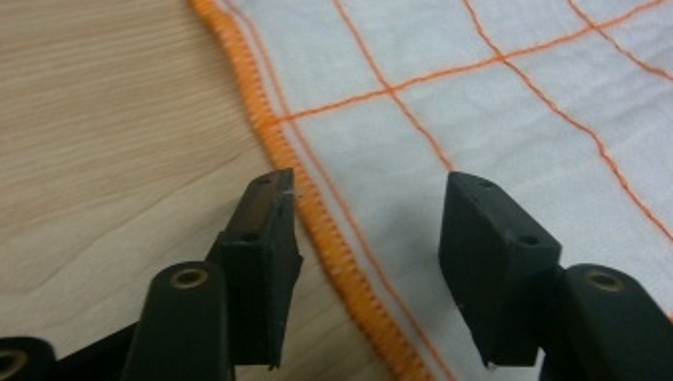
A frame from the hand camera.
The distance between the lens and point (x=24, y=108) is 122 millimeters.
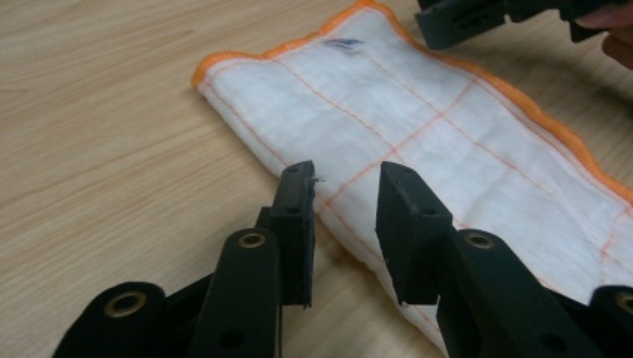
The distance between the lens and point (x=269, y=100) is 157 millimeters.
